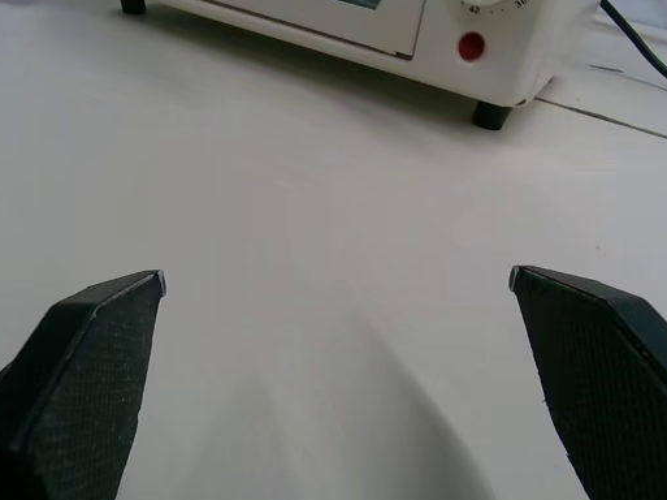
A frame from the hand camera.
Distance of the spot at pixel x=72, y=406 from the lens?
2.5 inches

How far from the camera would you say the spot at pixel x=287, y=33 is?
11.2 inches

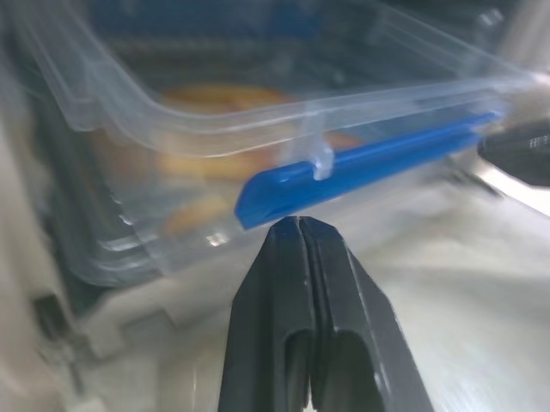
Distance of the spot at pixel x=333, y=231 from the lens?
3.3 inches

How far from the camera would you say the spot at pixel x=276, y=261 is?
2.8 inches

